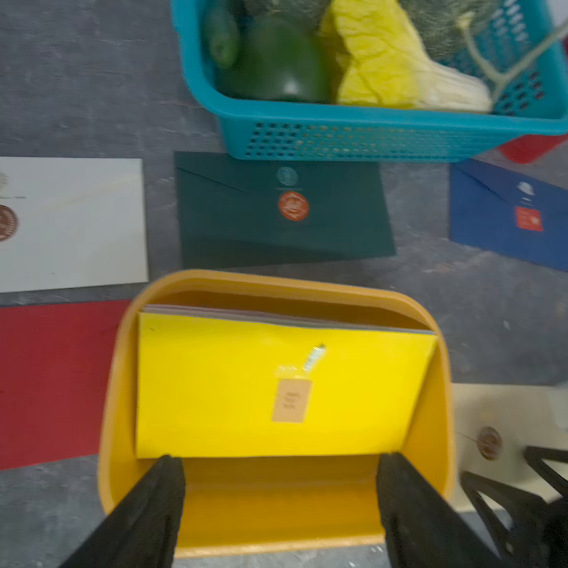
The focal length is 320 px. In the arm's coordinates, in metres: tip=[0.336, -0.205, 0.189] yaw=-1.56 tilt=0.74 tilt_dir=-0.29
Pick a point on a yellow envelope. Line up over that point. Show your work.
Yellow envelope: pixel (221, 394)
Where the gripper would land: (228, 408)
Offset right in the image ≈ -0.006 m
Offset up in the image ≈ 0.009 m
Image right, in the arm's axes = (cos(yaw), sin(yaw)) = (cos(-1.56), sin(-1.56)) = (0.011, -1.000)
Image up, in the arm's axes = (-sin(yaw), cos(yaw)) = (1.000, 0.011)
Move = offset right · image right + offset up · image up = -0.006 · (0.011, -1.000) + 0.009 · (1.000, 0.011) = (0.009, 0.006) m
Target = tip + move = (0.336, -0.205) + (0.009, 0.006) = (0.345, -0.199) m
Distance to move = √(0.009² + 0.006²) = 0.011 m
Lined up to begin with (within 0.02 m)? 0.011 < 0.02, so yes
